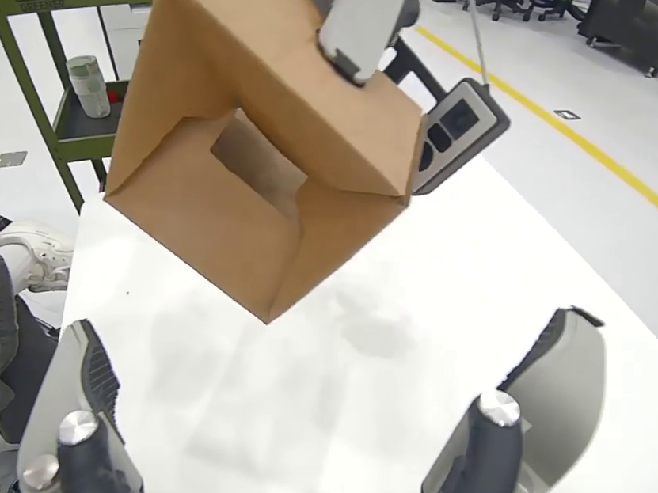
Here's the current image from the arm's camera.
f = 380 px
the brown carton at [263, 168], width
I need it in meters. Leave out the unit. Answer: 0.083
